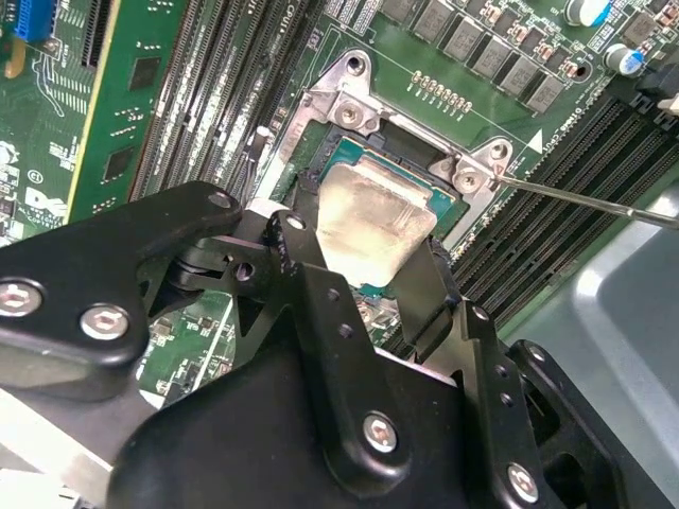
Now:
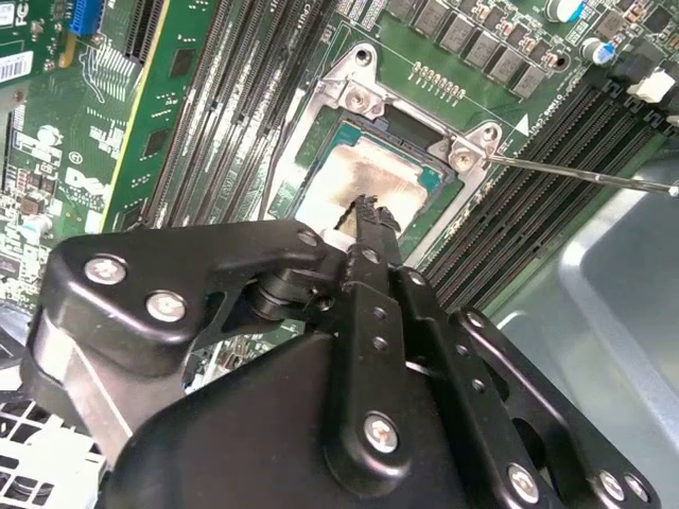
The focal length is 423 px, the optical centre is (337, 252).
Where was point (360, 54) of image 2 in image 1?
[351, 62]
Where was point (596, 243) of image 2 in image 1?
[615, 271]
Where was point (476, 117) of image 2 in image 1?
[484, 133]
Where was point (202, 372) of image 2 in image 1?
hidden
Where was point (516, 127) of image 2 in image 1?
[528, 144]
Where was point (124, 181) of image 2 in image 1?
[82, 207]
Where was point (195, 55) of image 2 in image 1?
[161, 64]
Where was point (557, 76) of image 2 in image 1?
[576, 88]
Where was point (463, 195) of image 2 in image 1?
[468, 218]
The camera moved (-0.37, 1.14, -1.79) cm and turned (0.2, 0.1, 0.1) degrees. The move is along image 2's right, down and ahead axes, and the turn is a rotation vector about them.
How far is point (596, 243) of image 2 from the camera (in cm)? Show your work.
Match in image 1: (615, 271)
Lens distortion: small
Without the rotation = (615, 271) rotated by (-0.2, -0.1, -0.1) degrees = (614, 272)
Disparity in y = 272 − 243 = 29 px
Pixels from centre = 272 − 252 = 20 px
Depth = (focal length × move down − pixels from centre × move ahead) ÷ disparity = (423 × 1.14 − 20 × (-1.79)) ÷ 29 = (482.22 − (-35.8)) ÷ 29 = 518.02 ÷ 29 = 17.9 cm
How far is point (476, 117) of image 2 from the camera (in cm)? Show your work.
Match in image 1: (484, 133)
Lens distortion: small
Without the rotation = (484, 133) rotated by (-0.2, -0.1, -0.1) degrees = (483, 134)
Disparity in y = 134 − 117 = 17 px
Pixels from centre = 134 − 252 = -118 px
Depth = (focal length × move down − pixels from centre × move ahead) ÷ disparity = (423 × 1.14 − (-118) × (-1.79)) ÷ 17 = (482.22 − 211.22) ÷ 17 = 271 ÷ 17 = 15.9 cm
